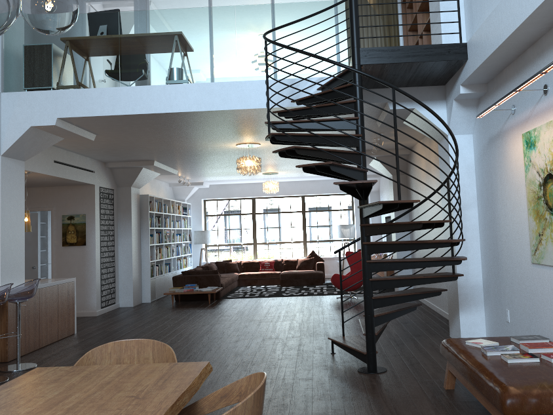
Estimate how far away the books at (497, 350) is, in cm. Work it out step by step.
Edge pixels: (481, 351), (518, 348)
Actual span ~ 28.4 cm
Span in pixels = sqrt((518 - 481)**2 + (351 - 348)**2) = 37 px
Focal length ~ 580 px
Depth = focal length * actual span / span in pixels = 580 * 28.4 / 37 = 445.2 cm
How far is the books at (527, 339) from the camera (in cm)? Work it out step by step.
Edge pixels: (511, 341), (548, 338)
Actual span ~ 30.7 cm
Span in pixels = sqrt((548 - 511)**2 + (341 - 338)**2) = 37 px
Depth = focal length * actual span / span in pixels = 580 * 30.7 / 37 = 481.2 cm
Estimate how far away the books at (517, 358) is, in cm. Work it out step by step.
Edge pixels: (501, 358), (539, 358)
Actual span ~ 27.6 cm
Span in pixels = 539 - 501 = 38 px
Depth = focal length * actual span / span in pixels = 580 * 27.6 / 38 = 421.3 cm
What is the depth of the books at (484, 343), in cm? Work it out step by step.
Edge pixels: (465, 343), (498, 343)
Actual span ~ 27.2 cm
Span in pixels = 498 - 465 = 33 px
Depth = focal length * actual span / span in pixels = 580 * 27.2 / 33 = 478.1 cm
